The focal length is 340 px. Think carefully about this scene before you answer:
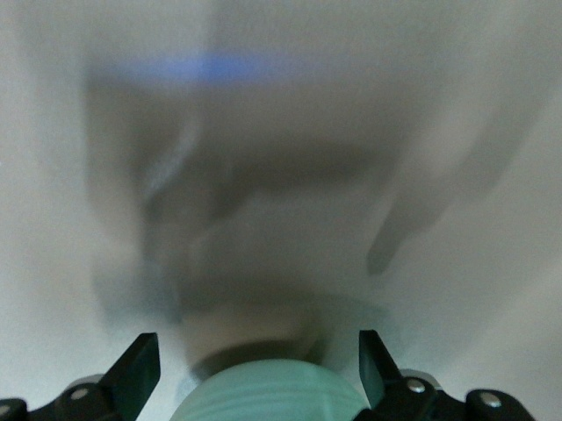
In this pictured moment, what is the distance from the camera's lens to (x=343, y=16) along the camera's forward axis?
0.100m

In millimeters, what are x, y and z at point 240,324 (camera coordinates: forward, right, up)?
(183, -23, -60)

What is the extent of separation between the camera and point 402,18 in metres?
0.102

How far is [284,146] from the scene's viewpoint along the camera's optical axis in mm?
123

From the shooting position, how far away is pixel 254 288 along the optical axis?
16.6 cm

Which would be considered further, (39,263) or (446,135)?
(39,263)

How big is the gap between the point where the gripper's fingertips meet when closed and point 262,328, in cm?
2.3

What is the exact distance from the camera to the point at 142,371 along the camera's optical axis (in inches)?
5.18

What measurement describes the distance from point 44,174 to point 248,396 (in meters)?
0.126

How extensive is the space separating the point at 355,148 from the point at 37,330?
18.1 cm

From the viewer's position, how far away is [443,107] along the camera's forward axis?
4.70 inches

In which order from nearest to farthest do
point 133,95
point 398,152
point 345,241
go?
point 133,95 → point 398,152 → point 345,241

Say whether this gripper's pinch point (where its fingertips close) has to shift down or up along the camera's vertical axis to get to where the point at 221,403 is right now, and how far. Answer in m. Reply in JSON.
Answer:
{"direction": "down", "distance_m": 0.028}

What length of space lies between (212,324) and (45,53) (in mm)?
139

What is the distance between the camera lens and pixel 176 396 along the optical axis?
22.0 centimetres

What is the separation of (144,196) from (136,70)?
0.047 metres

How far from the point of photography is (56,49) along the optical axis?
99 mm

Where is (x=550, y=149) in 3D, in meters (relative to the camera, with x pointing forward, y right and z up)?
(0.133, 0.106, 0.025)

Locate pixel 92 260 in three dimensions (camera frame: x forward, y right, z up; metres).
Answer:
(0.148, -0.084, -0.022)

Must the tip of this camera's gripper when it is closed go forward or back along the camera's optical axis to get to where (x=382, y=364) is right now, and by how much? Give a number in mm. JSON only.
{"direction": "back", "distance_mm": 45}

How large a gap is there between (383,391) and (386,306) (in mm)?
75

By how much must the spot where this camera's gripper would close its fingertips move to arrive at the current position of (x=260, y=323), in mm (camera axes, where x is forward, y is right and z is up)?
(20, -1, 0)

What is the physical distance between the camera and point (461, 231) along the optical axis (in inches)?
6.12

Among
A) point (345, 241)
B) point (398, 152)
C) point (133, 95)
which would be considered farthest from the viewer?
point (345, 241)

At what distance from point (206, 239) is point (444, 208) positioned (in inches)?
4.08

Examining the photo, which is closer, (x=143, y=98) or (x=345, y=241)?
(x=143, y=98)

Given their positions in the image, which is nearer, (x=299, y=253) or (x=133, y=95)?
(x=133, y=95)
